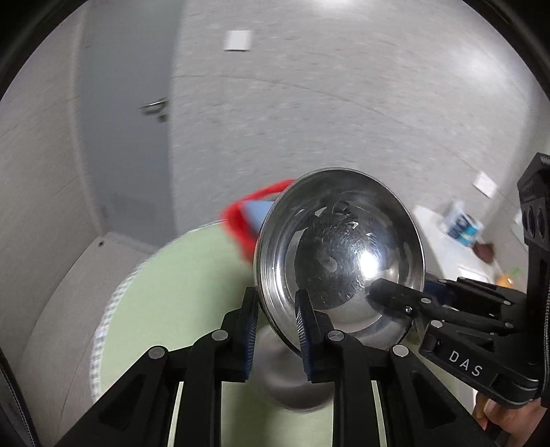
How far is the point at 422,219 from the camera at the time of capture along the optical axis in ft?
2.88

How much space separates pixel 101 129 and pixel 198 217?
1.02 m

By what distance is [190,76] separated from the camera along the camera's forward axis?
792 mm

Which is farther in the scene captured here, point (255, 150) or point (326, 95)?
point (255, 150)

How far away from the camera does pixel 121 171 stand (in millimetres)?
1274

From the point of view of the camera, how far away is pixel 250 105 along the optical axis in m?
0.85

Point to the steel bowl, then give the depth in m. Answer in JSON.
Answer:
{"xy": [339, 254], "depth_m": 0.164}

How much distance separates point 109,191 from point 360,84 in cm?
189.5

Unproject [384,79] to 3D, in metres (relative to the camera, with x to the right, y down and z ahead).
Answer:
(0.468, -0.652, 0.650)

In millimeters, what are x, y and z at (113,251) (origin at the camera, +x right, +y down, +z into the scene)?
(-1389, 136, 1527)

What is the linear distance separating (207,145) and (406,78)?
39.94 inches

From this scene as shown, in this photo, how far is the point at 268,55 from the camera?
69.0cm

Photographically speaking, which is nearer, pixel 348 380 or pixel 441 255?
pixel 348 380

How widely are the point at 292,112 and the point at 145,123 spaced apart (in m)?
0.88

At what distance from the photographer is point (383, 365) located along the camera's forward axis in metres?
0.06

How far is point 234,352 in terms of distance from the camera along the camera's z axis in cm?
7.6

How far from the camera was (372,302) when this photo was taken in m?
0.16

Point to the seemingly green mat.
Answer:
(179,275)

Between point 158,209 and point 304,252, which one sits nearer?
point 304,252
